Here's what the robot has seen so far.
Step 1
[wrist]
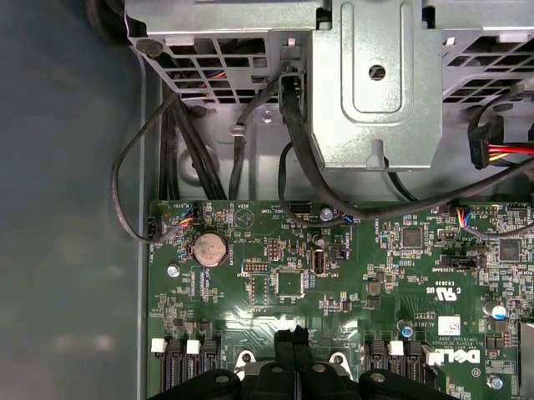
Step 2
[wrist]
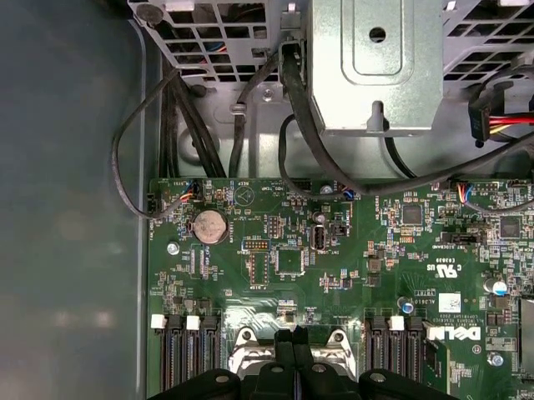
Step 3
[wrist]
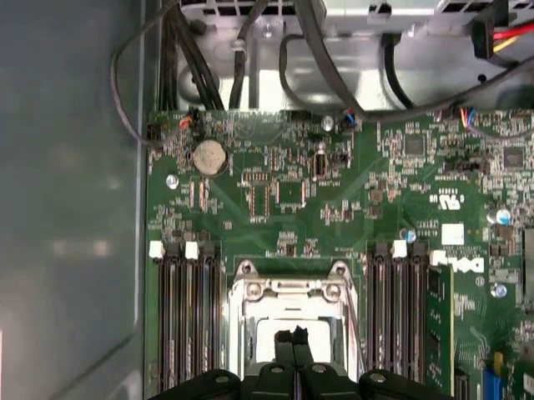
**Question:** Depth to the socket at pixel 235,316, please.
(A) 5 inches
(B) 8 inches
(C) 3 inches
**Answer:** B

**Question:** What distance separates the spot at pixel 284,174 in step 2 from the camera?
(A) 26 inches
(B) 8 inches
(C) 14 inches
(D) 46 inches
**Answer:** B

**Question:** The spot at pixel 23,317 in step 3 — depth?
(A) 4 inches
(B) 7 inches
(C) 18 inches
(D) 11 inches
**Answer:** A

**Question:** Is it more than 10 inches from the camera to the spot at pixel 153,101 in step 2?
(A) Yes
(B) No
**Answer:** B

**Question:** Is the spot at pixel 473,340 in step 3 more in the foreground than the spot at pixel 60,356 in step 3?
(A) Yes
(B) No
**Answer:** B

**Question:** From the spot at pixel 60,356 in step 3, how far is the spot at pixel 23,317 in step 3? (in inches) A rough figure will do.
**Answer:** 1 inch

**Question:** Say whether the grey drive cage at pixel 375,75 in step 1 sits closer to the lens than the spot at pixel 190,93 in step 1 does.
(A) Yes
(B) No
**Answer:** A

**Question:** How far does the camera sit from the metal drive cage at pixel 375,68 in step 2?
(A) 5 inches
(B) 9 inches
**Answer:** A

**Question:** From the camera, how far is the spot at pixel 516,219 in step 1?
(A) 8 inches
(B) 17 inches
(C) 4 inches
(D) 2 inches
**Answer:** A

